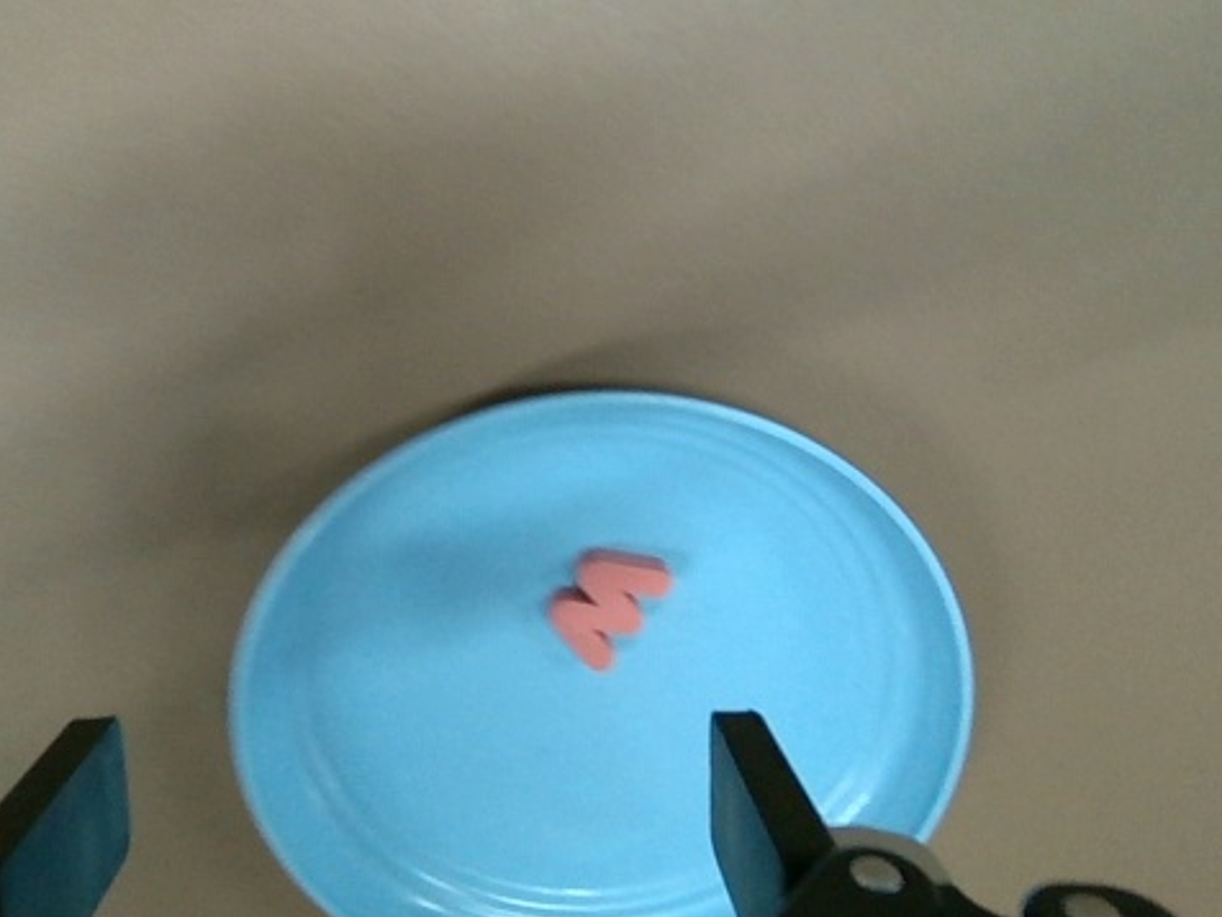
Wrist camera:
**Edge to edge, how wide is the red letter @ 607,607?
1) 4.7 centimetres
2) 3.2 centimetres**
2

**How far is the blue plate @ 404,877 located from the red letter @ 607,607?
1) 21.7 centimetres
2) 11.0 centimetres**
2

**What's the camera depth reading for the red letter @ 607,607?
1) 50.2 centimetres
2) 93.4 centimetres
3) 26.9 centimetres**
3

